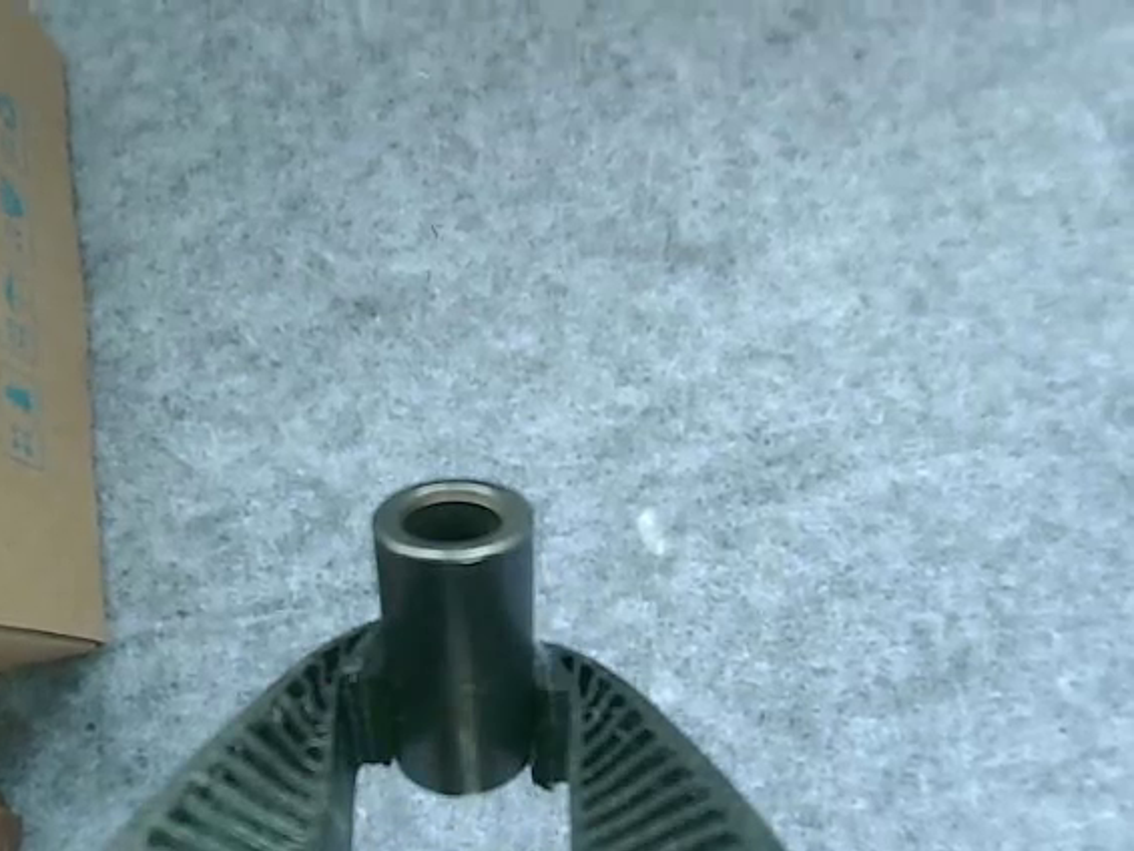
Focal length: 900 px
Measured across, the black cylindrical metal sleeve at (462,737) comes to 0.02 metres.
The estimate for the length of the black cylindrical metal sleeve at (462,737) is 0.04 metres.
